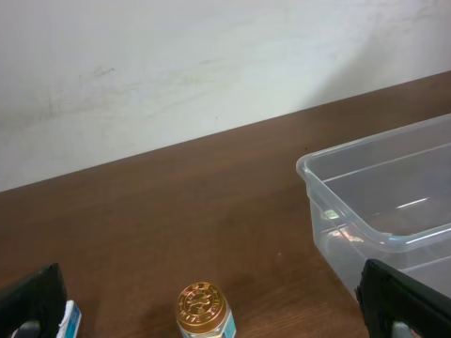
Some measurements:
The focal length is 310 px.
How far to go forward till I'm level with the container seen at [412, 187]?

About 22.5 centimetres along the axis.

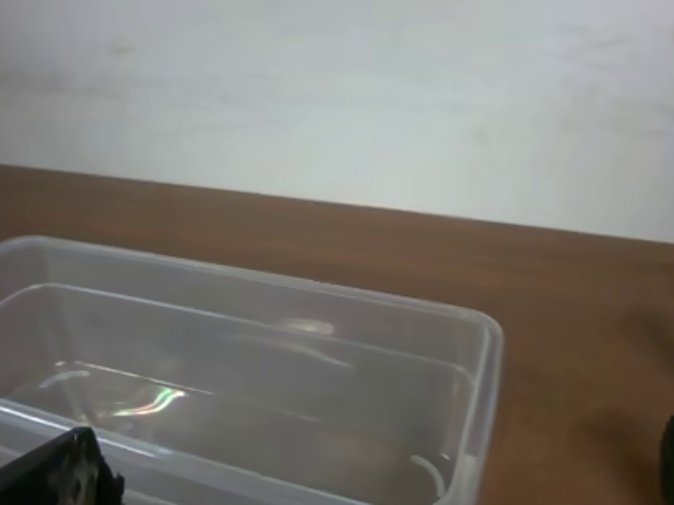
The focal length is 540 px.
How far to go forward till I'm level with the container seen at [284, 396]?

About 20.3 centimetres along the axis.

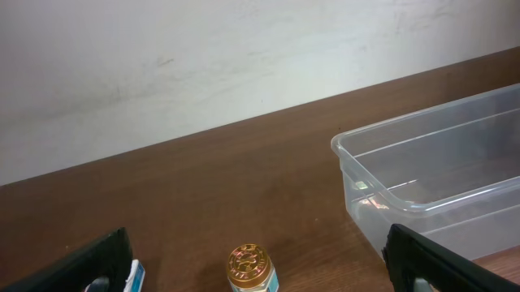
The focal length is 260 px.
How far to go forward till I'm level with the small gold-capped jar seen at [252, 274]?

About 7.7 centimetres along the axis.

